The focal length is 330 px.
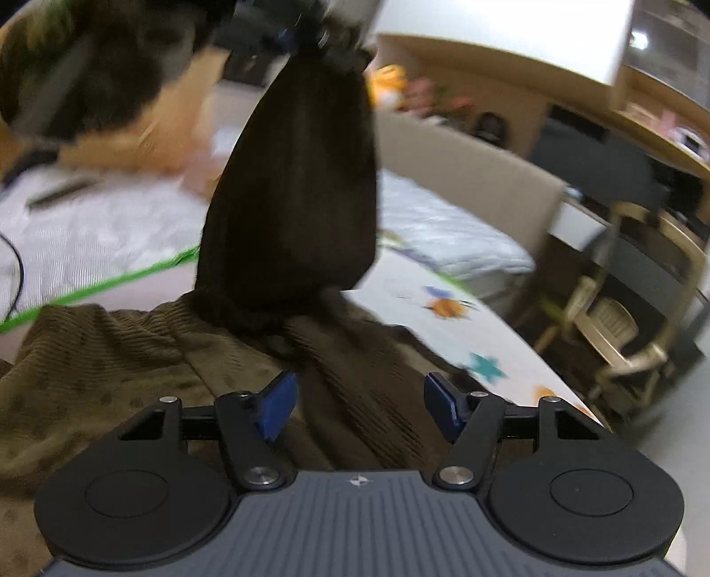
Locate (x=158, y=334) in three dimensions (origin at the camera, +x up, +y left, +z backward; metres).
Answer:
(-0.020, 0.134, -0.191)

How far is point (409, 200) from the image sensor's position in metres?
1.080

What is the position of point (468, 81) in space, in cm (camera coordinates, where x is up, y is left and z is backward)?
(143.8, -70.2, -171.2)

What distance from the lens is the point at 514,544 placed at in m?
0.039

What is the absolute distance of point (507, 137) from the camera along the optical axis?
1.636m

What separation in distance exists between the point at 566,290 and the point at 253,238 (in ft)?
5.036

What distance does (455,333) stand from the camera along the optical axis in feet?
1.207

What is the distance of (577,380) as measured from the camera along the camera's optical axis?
1243 millimetres

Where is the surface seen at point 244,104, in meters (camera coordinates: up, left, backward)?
(1.580, 0.907, -2.164)

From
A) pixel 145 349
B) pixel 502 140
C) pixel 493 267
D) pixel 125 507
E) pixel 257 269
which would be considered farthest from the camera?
pixel 502 140

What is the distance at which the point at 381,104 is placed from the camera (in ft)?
5.890

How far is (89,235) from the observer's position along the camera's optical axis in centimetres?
29.6

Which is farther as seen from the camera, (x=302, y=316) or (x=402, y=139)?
(x=402, y=139)

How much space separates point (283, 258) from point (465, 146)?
4.553 feet

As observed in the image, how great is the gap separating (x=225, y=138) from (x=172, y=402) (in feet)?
4.439

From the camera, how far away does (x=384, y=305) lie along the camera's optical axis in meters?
0.371

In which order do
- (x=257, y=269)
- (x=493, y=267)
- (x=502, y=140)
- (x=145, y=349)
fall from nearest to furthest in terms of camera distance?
(x=145, y=349) → (x=257, y=269) → (x=493, y=267) → (x=502, y=140)

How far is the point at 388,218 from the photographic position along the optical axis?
2.539 feet

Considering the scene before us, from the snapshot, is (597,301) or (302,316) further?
(597,301)

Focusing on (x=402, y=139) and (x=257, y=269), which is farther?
(x=402, y=139)

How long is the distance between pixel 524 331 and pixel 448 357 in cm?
153.9

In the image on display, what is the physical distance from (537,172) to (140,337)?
140.9 centimetres

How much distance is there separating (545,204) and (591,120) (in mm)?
742
